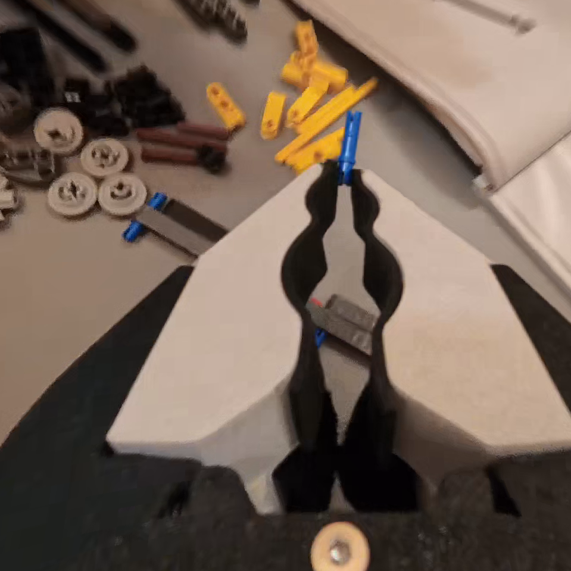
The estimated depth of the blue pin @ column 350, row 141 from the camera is 14.4 centimetres.
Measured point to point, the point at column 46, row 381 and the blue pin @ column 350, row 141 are 14.0 centimetres apart.
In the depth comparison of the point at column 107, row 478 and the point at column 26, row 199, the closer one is the point at column 107, row 478.
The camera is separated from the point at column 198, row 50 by 23.6 centimetres.
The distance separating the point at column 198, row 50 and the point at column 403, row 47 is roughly 10.5 centimetres.
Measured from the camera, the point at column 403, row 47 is 23.0 centimetres away.
